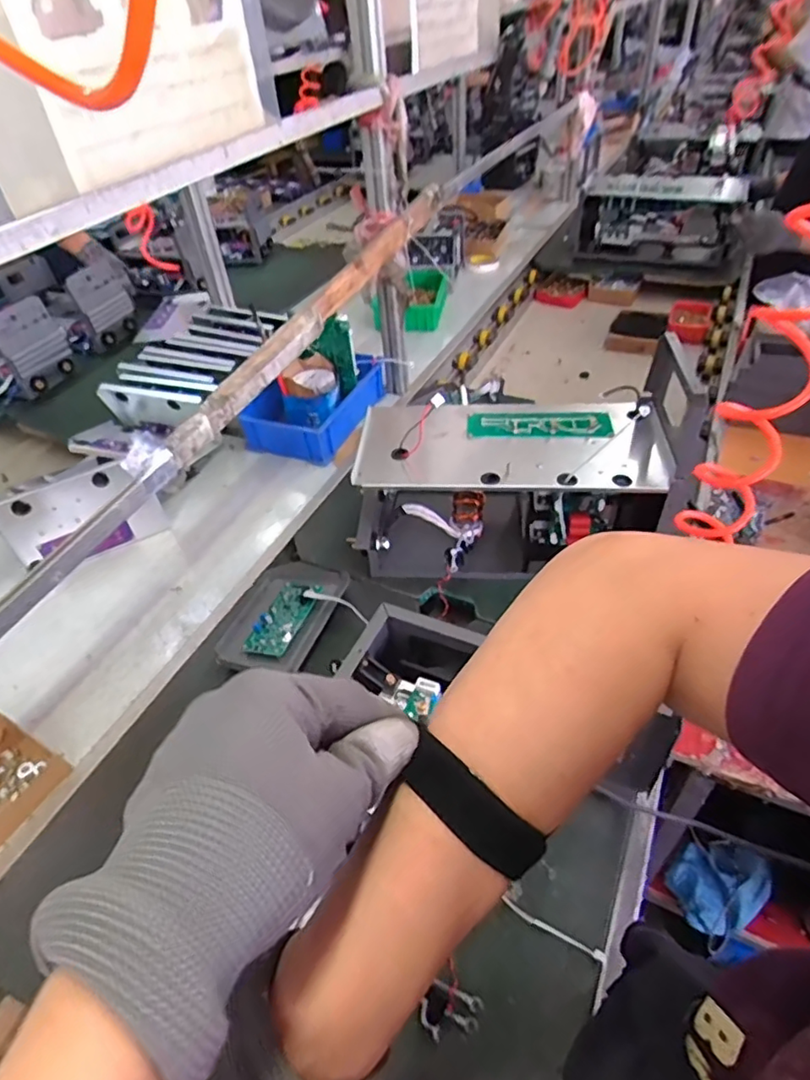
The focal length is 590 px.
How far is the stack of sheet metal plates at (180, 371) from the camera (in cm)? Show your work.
Edges: (125, 428), (245, 309)
Physical size ≈ 37.7 cm
Size in pixels = √((245 − 125)² + (428 − 309)²) = 169 px
Depth = focal length × physical size ÷ size in pixels = 590 × 37.7 ÷ 169 = 131.6 cm
